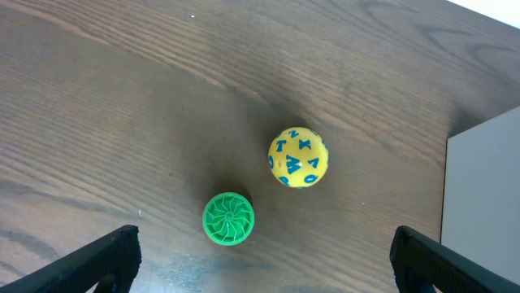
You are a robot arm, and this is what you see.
Input: Left or right: where is the yellow ball at pixel (x=298, y=150) relative to the jaws?
Output: right
Input: If you want to line up with the green ribbed disc at pixel (x=228, y=216), is it a left or a right move?
Output: left
Input: Given the gripper's current pointing direction, how far ahead of the fingertips is the yellow ball at pixel (x=298, y=150) (cm)? Digits only.
Output: 15.9
Input: How far does the camera sit from the green ribbed disc at pixel (x=228, y=216) (cm)? Digits only.
Output: 26.3
